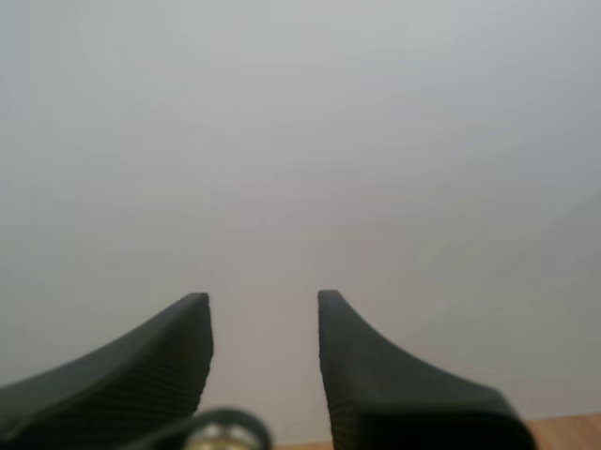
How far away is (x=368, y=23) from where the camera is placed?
0.37 metres

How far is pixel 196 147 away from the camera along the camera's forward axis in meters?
0.40

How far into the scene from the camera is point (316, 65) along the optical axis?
0.38 m

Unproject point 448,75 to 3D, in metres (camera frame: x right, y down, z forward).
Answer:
(0.151, -0.160, 0.389)

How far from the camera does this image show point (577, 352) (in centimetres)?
52.6

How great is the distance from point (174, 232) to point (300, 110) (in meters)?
0.21

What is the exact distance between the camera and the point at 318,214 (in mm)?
439

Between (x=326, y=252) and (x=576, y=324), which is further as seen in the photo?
(x=576, y=324)

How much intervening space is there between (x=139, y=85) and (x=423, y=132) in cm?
31.0

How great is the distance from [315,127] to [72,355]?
1.500ft

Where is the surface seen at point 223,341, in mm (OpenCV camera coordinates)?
(-115, 163, 504)

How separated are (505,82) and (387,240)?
0.22 m

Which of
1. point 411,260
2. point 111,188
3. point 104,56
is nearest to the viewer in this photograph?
point 104,56

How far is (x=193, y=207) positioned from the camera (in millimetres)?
429

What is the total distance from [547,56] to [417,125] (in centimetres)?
15.2

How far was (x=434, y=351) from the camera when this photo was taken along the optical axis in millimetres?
518

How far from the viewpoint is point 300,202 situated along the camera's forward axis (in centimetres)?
43.2

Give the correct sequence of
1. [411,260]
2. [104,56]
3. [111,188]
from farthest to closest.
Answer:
[411,260] → [111,188] → [104,56]

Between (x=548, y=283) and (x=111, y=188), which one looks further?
(x=548, y=283)

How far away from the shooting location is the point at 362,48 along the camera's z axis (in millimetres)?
376

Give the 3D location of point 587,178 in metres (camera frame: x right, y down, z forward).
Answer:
(0.337, -0.055, 0.435)

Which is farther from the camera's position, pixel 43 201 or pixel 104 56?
pixel 43 201

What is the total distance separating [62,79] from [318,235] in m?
0.32
